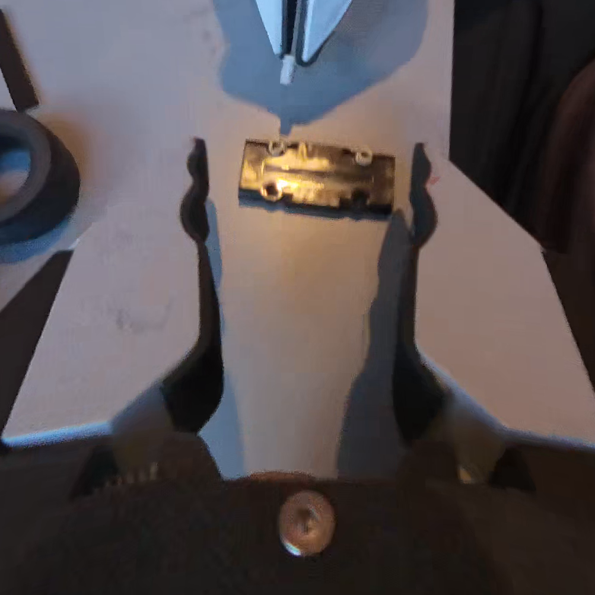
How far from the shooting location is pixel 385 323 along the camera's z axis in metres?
0.174

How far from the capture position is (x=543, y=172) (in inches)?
9.24

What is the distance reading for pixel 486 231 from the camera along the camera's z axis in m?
0.094

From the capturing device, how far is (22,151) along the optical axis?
17.2 centimetres

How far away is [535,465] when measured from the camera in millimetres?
64

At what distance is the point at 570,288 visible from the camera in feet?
0.273

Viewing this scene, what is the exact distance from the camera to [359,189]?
0.171 m
